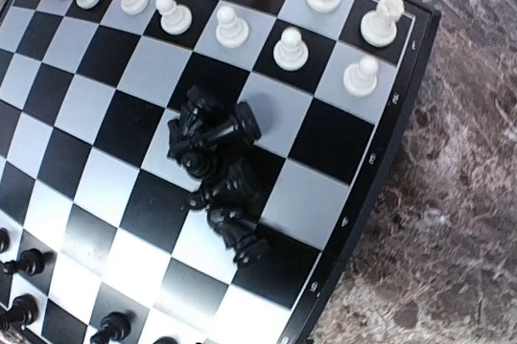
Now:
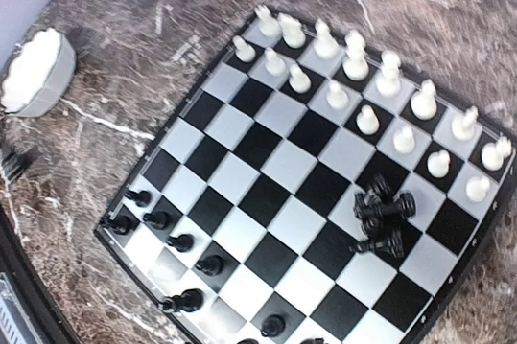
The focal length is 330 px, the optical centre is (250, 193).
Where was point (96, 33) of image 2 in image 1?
out of view
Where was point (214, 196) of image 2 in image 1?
[15, 174]
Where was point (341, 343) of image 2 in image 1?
[206, 336]
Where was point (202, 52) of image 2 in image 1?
[0, 1]
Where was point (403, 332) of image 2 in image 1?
[288, 310]
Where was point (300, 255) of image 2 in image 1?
[118, 227]
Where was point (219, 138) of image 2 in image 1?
[10, 99]
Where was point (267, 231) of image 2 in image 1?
[73, 203]
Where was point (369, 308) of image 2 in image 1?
[229, 284]
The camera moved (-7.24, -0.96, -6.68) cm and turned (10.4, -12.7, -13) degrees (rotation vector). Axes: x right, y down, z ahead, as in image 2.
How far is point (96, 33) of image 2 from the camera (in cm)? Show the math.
In image 1: out of view, so can't triangulate
Depth by eye: about 39.2 cm
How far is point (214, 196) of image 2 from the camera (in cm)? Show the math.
In image 1: (15, 174)
Lens distortion: too large to triangulate
Depth by eye: about 26.2 cm
